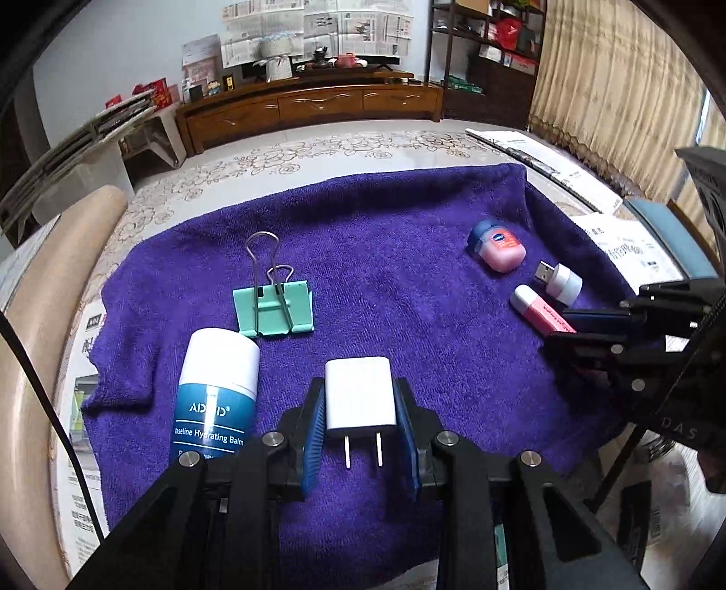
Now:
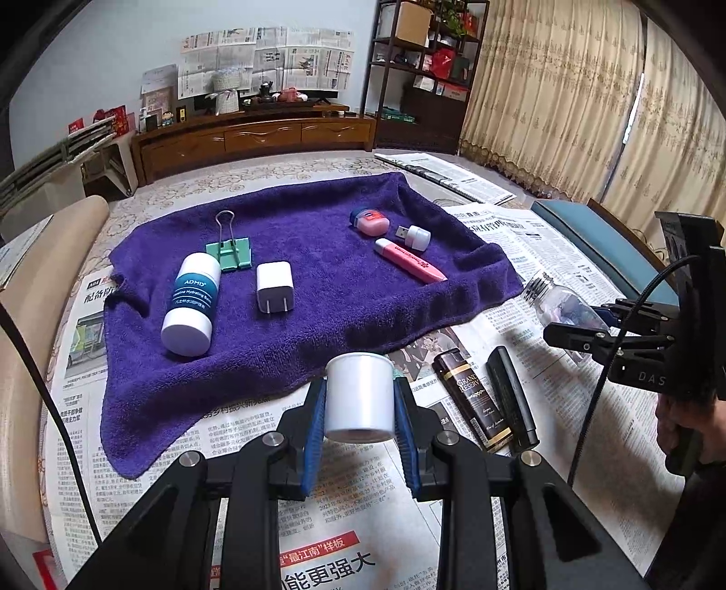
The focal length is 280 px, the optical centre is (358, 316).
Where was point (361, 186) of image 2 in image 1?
[473, 181]
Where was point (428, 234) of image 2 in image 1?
[580, 282]
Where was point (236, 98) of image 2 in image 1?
[288, 64]
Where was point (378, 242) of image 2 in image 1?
[518, 292]
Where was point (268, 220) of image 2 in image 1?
[338, 229]
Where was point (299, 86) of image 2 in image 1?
[356, 51]
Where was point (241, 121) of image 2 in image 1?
[295, 88]
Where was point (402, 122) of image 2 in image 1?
[470, 92]
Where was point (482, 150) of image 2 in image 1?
[553, 129]
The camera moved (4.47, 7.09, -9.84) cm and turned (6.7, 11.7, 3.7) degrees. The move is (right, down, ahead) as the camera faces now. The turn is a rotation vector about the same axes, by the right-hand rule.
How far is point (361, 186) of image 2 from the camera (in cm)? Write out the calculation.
Same point in image 1: (473, 181)
Lens distortion: too large to triangulate
Depth by eye ≈ 33.1 cm
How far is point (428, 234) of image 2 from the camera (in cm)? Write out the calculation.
Same point in image 1: (580, 282)
Lens distortion: too large to triangulate
Depth by eye ≈ 27.2 cm
